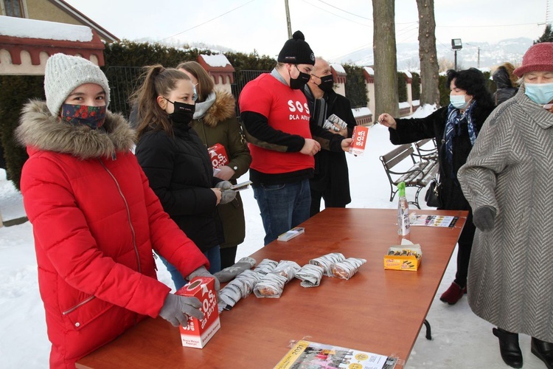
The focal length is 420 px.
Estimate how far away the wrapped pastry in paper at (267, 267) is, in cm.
201.2
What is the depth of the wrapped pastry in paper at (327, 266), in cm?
199.7
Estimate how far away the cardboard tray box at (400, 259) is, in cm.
193.4
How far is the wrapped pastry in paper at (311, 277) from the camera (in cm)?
185.9
